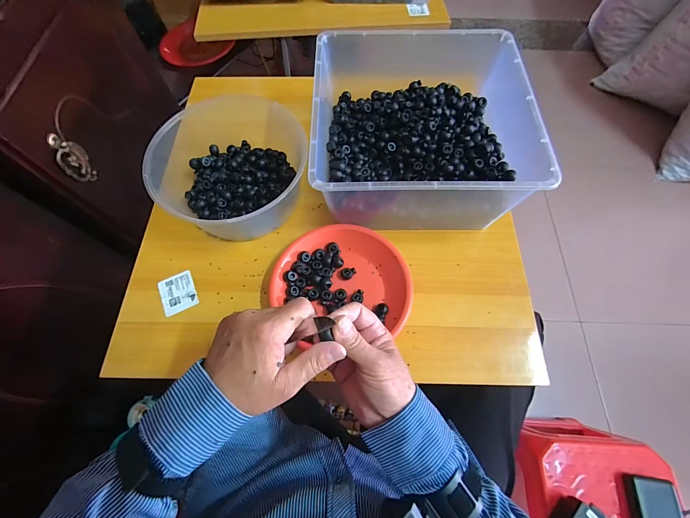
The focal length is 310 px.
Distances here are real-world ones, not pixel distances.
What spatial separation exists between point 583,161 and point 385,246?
4.475 ft

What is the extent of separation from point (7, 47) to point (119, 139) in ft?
0.614

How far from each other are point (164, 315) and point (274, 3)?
0.746 meters

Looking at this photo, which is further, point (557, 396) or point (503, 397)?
point (557, 396)

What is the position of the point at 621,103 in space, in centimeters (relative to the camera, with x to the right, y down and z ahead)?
(104.4, -58.7, 117.2)

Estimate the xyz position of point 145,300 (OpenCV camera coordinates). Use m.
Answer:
(-0.295, 0.061, 0.460)

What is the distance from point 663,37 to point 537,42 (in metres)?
0.438

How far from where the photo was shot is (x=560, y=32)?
1.390m

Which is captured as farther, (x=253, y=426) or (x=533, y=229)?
(x=533, y=229)

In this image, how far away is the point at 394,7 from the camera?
726mm

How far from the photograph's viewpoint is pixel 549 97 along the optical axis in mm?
1391

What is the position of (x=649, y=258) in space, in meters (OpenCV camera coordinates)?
(1.101, -0.002, 1.124)

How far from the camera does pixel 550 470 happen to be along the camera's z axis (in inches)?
21.80

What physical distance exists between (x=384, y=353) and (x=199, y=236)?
0.359 meters

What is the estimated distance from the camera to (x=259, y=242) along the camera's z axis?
0.493m

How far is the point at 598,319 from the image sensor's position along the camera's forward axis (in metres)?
1.283

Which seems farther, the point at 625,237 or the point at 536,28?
the point at 536,28

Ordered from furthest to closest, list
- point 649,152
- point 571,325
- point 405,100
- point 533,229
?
1. point 649,152
2. point 533,229
3. point 571,325
4. point 405,100

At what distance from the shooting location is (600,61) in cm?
126.0

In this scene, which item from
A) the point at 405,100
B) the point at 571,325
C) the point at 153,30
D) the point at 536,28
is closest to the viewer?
the point at 405,100

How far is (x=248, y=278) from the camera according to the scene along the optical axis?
0.472 meters

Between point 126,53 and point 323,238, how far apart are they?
50.7 cm

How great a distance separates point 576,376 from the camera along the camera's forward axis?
0.864 metres
